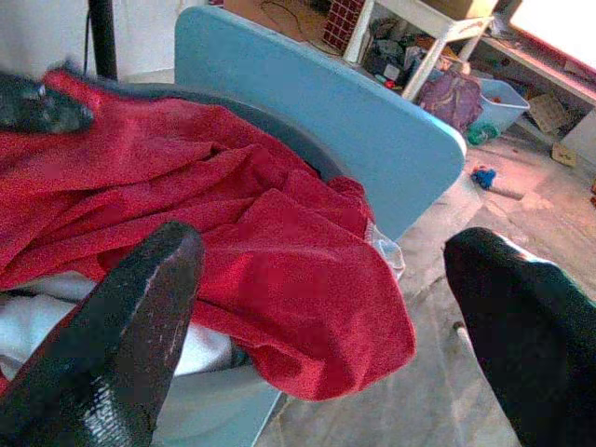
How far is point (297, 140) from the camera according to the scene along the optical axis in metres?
0.391

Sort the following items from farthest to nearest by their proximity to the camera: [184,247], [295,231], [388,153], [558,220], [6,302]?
[558,220] > [388,153] > [295,231] > [6,302] > [184,247]

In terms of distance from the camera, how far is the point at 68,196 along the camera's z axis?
0.195 metres

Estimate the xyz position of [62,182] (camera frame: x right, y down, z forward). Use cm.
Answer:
(-11.6, -1.9, 18.6)

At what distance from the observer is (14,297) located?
17.8 cm

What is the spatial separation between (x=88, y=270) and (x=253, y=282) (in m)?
0.082

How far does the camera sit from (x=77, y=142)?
204 mm

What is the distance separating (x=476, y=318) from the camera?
0.090m

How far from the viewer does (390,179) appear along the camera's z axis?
0.392 meters

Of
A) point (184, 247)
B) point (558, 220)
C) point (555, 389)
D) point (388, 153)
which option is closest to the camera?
point (555, 389)

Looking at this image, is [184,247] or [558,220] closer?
[184,247]

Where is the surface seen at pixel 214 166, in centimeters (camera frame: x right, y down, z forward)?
(-5.8, -3.8, 26.3)

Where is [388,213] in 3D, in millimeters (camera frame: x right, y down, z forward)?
(99, -7, 406)

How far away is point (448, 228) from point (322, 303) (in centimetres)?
110.2

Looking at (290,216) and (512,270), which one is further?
(290,216)

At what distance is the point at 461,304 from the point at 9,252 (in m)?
0.190

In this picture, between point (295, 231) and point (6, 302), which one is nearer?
point (6, 302)

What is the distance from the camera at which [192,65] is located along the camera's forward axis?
43.3 cm

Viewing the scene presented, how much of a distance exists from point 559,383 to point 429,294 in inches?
39.80

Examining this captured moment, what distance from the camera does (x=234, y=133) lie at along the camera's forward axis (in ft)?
1.077

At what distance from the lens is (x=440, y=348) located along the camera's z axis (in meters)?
0.915

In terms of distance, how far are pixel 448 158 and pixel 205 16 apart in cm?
29.7

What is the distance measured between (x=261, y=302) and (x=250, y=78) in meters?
0.292
